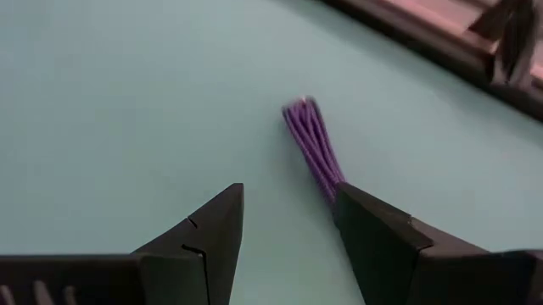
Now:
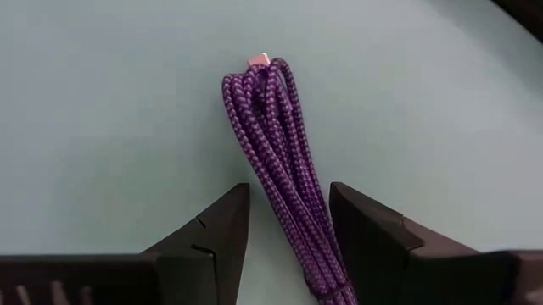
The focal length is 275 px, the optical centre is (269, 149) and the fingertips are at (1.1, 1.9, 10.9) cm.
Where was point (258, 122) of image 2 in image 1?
[304, 135]
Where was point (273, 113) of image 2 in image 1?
[311, 129]
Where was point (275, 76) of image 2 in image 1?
[310, 107]
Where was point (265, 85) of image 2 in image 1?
[305, 112]
